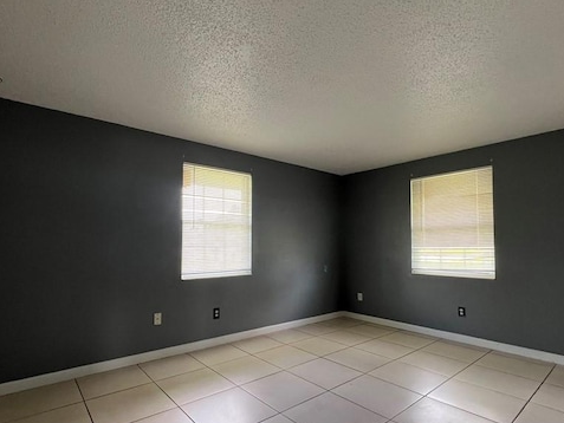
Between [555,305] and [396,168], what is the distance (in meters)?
2.35

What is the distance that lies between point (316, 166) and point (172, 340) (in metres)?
3.09

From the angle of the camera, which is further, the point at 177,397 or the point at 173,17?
the point at 177,397

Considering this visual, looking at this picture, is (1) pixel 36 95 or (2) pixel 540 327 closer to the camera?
(1) pixel 36 95

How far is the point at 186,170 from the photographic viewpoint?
3344 mm

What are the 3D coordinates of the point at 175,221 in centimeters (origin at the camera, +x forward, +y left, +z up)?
(314, 117, -12)

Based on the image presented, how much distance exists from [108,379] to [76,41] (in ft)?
8.42

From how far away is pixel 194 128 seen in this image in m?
3.05

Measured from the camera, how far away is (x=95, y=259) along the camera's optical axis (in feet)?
8.51

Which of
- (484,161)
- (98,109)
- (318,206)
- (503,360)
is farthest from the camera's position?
(318,206)

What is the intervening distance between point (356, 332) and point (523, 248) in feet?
6.89

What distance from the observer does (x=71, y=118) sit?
2629 millimetres

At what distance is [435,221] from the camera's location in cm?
408

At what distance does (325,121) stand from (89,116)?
2.23m

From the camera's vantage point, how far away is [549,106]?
2.79 metres

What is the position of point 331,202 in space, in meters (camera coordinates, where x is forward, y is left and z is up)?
(4.96, -0.79, 0.12)

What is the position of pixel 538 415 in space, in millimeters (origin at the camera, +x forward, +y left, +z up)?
(2079, -1755, -1416)

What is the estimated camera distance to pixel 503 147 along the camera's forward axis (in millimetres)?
3635

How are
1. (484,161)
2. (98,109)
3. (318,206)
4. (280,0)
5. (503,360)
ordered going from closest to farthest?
(280,0) < (98,109) < (503,360) < (484,161) < (318,206)

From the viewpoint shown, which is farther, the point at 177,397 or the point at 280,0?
the point at 177,397

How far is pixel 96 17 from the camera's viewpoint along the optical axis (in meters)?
1.59

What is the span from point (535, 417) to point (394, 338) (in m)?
1.75

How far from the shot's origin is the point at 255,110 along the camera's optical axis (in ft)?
8.88
